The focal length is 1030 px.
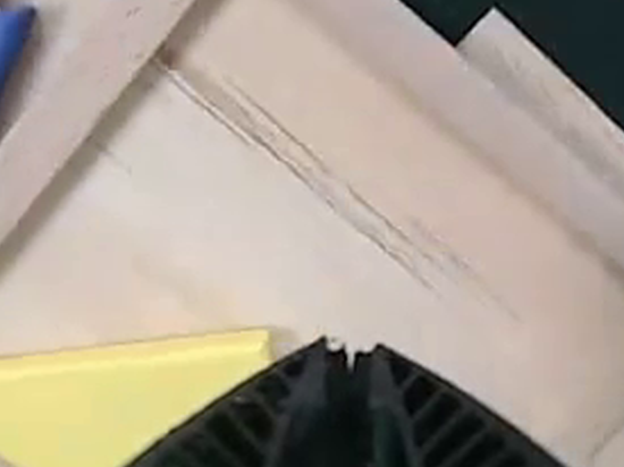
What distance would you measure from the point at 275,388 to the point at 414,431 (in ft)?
0.065

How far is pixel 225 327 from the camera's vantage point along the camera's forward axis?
0.648 ft

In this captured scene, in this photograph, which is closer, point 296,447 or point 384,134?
point 296,447

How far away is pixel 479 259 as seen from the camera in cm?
19.2

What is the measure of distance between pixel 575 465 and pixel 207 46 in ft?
0.348

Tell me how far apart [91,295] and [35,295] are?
10mm

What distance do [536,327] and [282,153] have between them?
59 millimetres

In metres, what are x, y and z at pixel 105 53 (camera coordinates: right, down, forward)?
(-0.035, -0.031, 0.180)

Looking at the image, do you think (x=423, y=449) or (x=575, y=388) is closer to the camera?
(x=423, y=449)

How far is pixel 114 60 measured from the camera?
0.180 metres

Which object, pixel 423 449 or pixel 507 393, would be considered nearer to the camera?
pixel 423 449

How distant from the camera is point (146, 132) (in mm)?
187

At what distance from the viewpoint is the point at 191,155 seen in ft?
0.618

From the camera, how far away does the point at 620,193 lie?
18.6cm

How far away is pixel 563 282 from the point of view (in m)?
0.192

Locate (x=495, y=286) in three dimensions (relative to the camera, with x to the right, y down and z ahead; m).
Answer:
(0.035, 0.010, 0.193)

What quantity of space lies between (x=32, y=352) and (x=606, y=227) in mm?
111

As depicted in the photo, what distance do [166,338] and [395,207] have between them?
0.050 meters

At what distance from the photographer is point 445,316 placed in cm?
19.5

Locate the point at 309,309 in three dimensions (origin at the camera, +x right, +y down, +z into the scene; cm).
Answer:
(0.0, 1.4, 19.6)

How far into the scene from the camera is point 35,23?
18.5 centimetres
